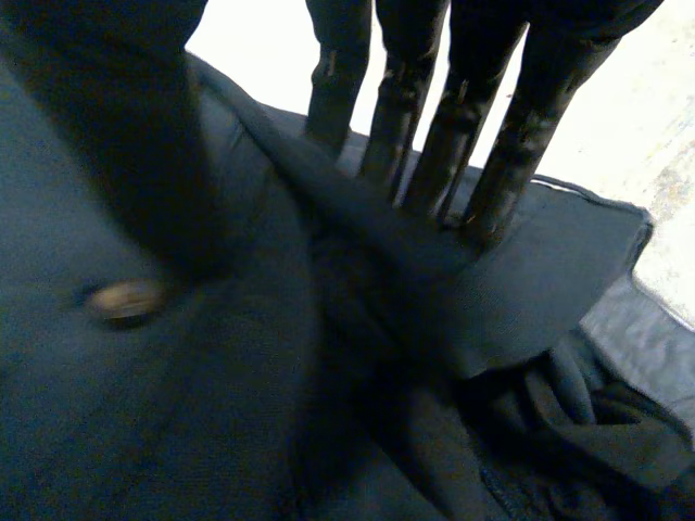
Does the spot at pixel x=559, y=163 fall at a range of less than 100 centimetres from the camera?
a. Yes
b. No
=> a
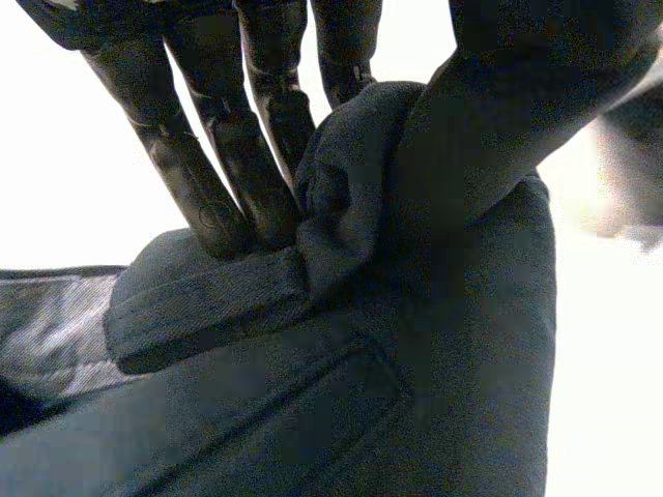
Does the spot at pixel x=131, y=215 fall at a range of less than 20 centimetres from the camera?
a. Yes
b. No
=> b
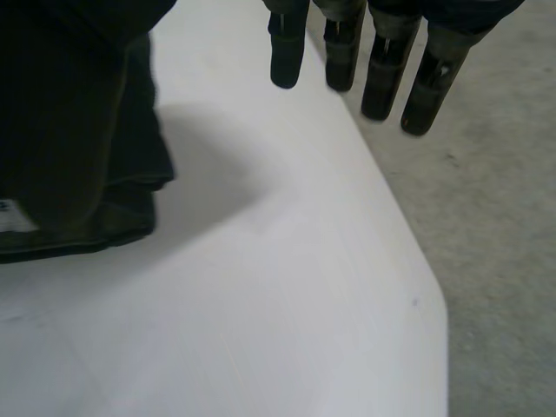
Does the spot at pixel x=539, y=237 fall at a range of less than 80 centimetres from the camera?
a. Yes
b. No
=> a
